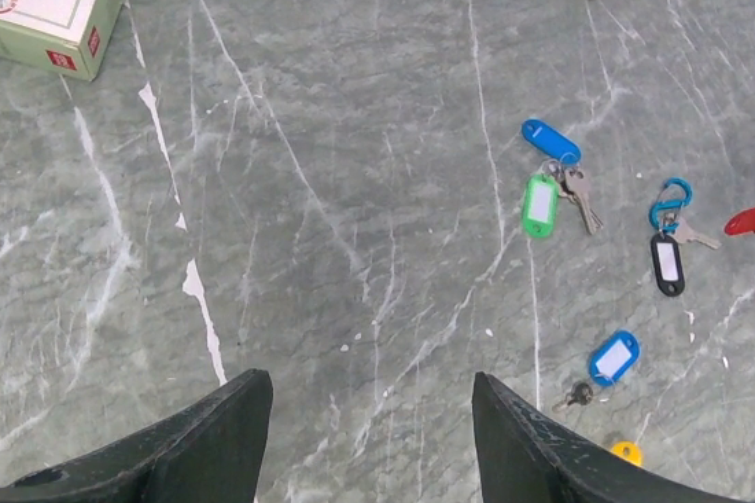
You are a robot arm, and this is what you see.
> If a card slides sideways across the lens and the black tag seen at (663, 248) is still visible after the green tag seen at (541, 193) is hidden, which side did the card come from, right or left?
left
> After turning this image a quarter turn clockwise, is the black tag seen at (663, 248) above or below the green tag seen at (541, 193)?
below
